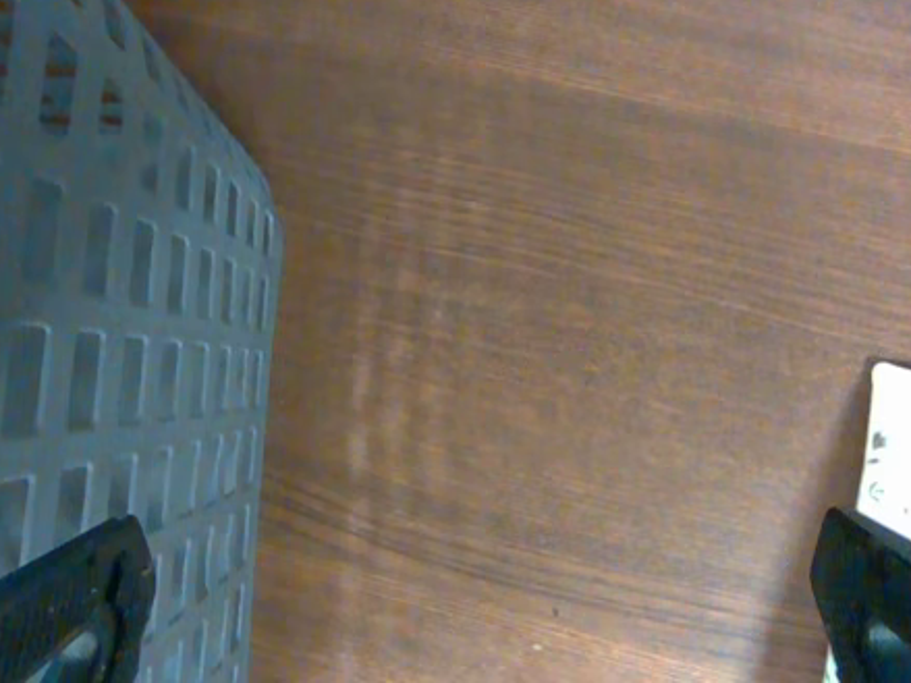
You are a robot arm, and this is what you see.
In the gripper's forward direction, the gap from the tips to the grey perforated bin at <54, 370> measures 7.2 cm.
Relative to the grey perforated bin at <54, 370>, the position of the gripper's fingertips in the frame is lower.
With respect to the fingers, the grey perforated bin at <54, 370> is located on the left.
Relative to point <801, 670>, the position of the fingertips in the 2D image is higher.
